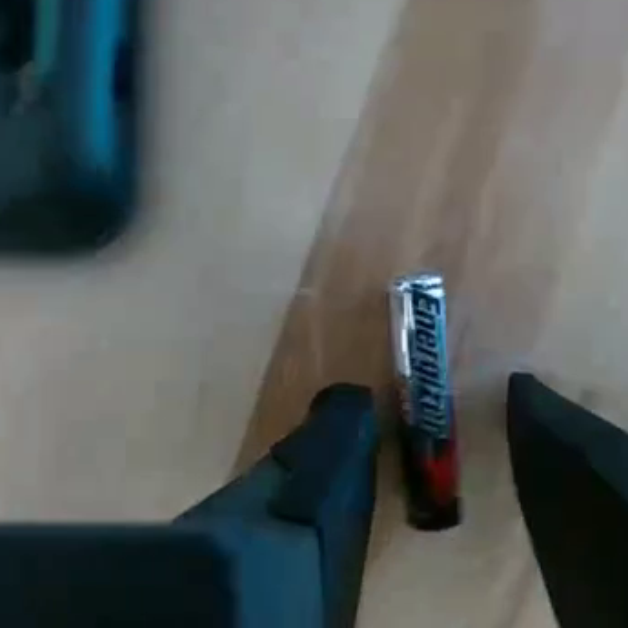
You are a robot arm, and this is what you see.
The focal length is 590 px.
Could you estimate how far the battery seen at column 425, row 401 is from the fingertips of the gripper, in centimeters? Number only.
1.9
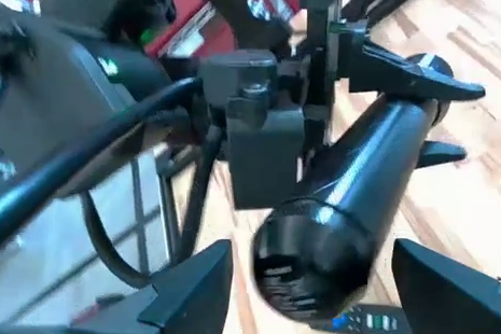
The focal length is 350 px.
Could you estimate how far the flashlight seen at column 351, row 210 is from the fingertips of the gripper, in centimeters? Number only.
1.8
